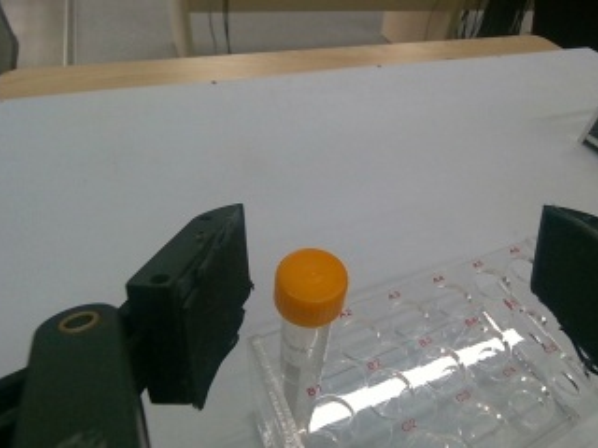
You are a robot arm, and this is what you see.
<question>Is the width of the orange cap at <313, 280> above 0.04 meters? Answer yes or no.</question>
<answer>No</answer>
<question>distance camera the orange cap at <313, 280>
Use m. No need to be exact. Just the number.</question>
<answer>0.11</answer>
